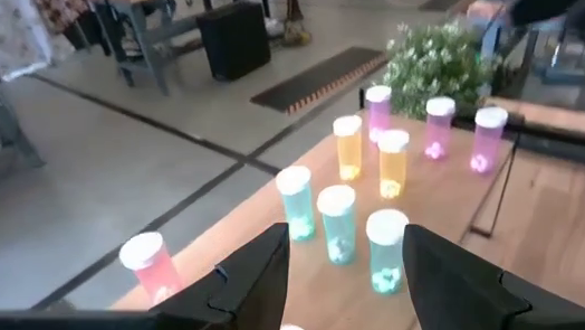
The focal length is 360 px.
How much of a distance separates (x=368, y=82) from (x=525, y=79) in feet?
3.71

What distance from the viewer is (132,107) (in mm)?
3128

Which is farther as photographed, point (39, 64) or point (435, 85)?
point (39, 64)

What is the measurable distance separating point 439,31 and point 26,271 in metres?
2.00

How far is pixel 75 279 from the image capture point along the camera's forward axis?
5.369 feet

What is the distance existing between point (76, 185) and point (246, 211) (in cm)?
229.7

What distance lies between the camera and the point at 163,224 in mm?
1851

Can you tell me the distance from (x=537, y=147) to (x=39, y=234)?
7.279 ft

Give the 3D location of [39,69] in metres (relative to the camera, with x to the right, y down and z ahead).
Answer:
(-2.873, -1.078, 4.367)

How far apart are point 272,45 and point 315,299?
13.134 feet

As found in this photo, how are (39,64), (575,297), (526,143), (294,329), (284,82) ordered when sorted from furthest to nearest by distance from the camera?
(39,64) → (284,82) → (526,143) → (575,297) → (294,329)

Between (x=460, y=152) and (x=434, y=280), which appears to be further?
(x=460, y=152)

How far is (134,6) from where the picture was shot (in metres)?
2.98

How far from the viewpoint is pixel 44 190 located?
227.8 cm

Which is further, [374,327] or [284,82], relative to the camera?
[284,82]

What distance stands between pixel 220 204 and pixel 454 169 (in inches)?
65.51

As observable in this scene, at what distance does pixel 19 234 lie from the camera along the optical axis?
1.96 m

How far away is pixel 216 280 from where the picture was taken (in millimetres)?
70

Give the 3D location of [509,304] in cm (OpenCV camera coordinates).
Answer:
(3.7, 2.4, 5.8)

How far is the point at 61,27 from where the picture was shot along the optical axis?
436.2 cm

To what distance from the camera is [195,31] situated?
12.753 feet

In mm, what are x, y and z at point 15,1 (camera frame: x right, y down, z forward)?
(-2872, -1690, 4034)

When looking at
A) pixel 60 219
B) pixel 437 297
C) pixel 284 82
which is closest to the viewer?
pixel 437 297
